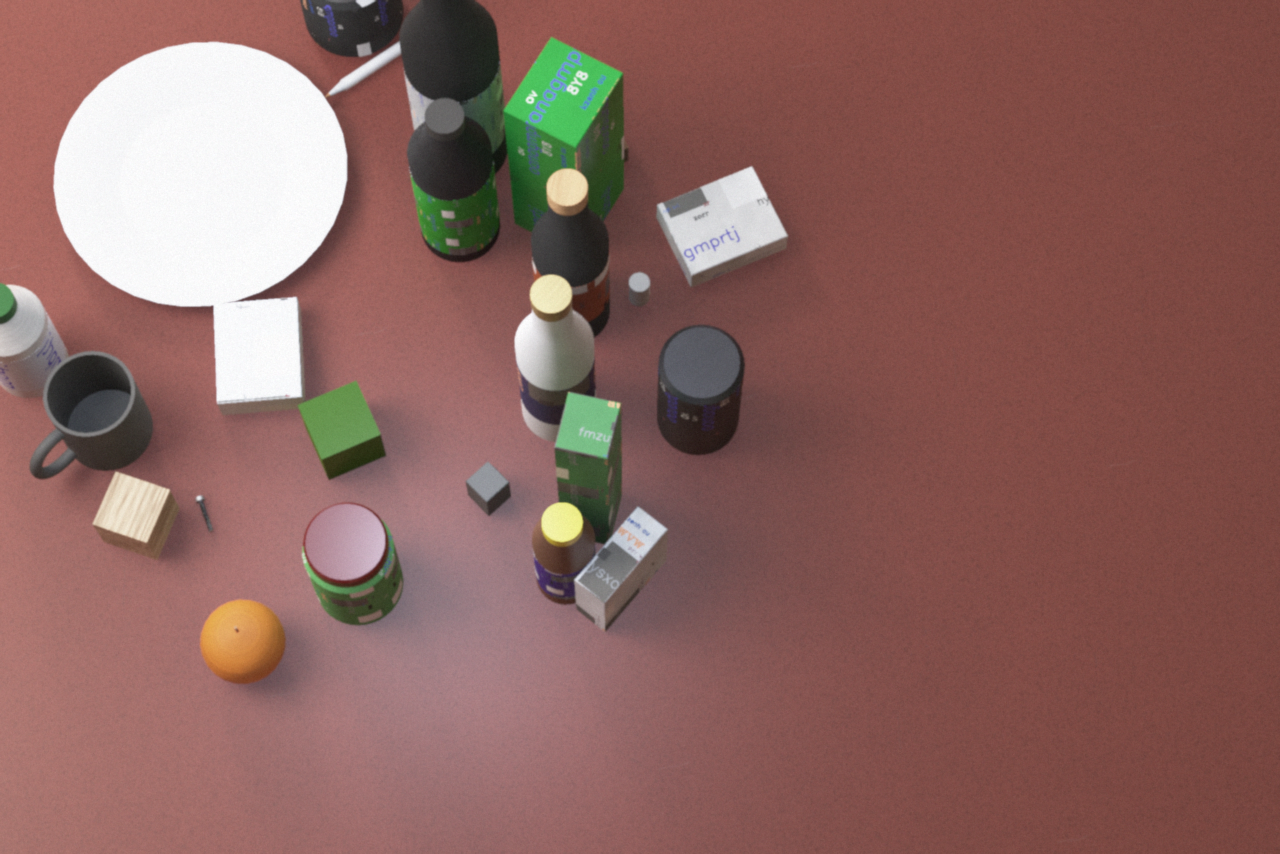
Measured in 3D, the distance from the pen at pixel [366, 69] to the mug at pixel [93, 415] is 0.37 m.
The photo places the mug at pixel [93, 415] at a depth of 2.04 m.
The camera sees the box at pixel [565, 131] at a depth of 1.91 m.
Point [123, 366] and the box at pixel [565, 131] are 0.39 m apart.
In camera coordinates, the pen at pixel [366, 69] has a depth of 2.14 m.
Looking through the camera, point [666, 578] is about 2.00 m away.
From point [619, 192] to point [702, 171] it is 0.07 m.
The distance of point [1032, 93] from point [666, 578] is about 0.53 m.
